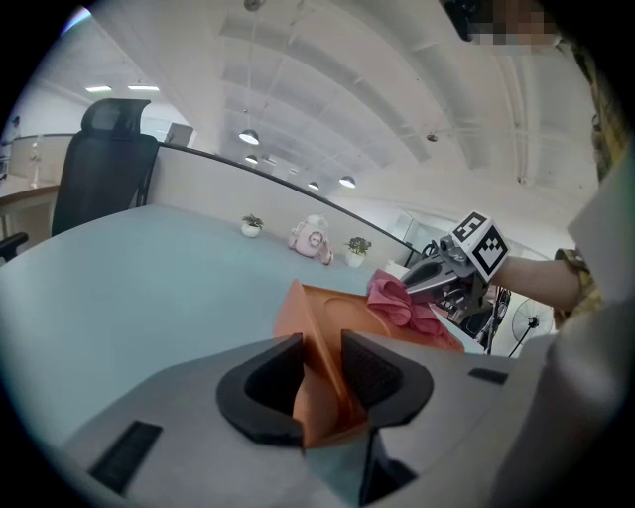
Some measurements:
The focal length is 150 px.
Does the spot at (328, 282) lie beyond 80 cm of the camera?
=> no
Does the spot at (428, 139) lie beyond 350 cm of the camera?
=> no
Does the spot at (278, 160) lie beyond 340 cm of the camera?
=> yes
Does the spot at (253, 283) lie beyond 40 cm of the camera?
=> no
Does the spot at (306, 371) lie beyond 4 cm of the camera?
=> yes
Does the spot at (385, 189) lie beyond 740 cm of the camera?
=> no
